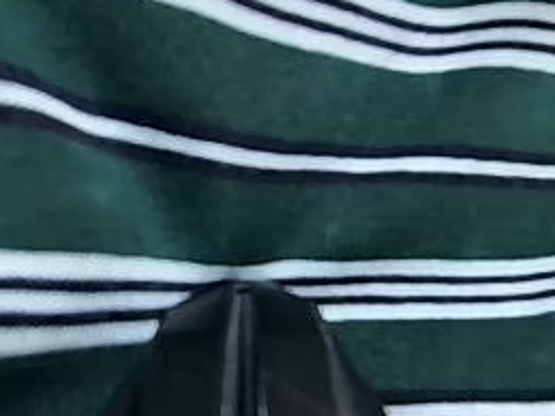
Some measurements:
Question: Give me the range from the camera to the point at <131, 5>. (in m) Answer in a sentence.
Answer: The camera is separated from the point at <131, 5> by 0.089 m.

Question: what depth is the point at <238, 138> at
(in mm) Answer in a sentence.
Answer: Relative to the camera, the point at <238, 138> sits at a depth of 100 mm.

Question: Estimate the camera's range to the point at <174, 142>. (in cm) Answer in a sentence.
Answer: The distance from the camera to the point at <174, 142> is 9.4 cm.

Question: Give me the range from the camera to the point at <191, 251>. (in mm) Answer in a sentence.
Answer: The estimated depth of the point at <191, 251> from the camera is 95 mm.

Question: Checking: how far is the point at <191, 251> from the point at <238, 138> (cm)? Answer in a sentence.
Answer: As the crow flies, the point at <191, 251> to the point at <238, 138> is 1.9 cm.

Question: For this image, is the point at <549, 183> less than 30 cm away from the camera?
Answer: yes

